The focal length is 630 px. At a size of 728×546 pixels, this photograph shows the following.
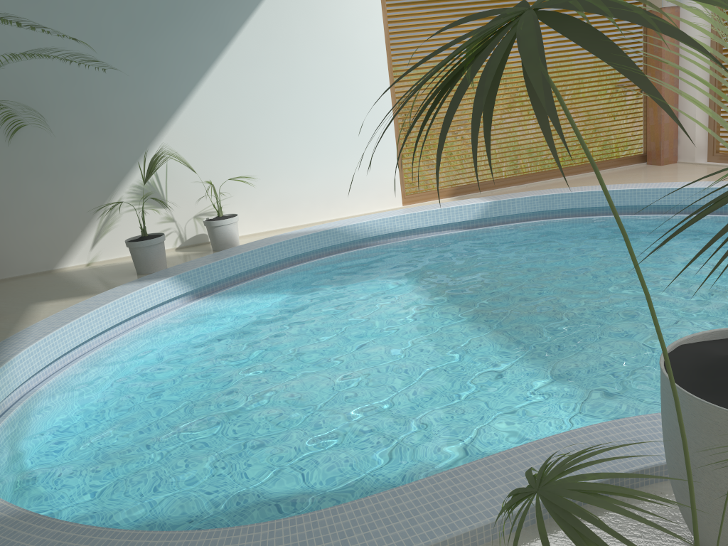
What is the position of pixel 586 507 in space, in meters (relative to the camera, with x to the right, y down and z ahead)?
(0.82, 0.86, 2.32)

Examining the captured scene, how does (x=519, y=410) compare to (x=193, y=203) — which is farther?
(x=193, y=203)

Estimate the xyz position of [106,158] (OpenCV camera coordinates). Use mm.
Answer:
(-2983, -1329, 7299)

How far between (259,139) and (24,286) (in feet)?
10.3

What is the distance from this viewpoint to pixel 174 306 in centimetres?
630

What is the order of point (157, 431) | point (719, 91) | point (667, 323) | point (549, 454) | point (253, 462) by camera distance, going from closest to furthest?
point (719, 91) → point (549, 454) → point (253, 462) → point (157, 431) → point (667, 323)

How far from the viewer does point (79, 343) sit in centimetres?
517

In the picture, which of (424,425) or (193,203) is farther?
(193,203)

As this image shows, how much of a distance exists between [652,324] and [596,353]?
645 millimetres

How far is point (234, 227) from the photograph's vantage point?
7363mm

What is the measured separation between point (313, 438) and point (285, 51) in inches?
217

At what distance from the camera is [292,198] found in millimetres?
8073

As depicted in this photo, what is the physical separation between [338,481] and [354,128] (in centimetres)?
578

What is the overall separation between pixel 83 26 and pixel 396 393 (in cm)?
564

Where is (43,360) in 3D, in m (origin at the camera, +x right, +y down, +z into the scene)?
(-2.42, 0.66, 4.75)

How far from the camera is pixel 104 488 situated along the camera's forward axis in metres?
3.31

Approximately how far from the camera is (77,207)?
732 cm

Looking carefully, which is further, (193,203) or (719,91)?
(193,203)

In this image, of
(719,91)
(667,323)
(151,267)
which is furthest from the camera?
(151,267)

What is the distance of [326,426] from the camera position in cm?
364

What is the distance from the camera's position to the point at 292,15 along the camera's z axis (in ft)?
24.9

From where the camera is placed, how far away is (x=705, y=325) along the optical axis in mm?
4339

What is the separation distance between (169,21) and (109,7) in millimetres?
642
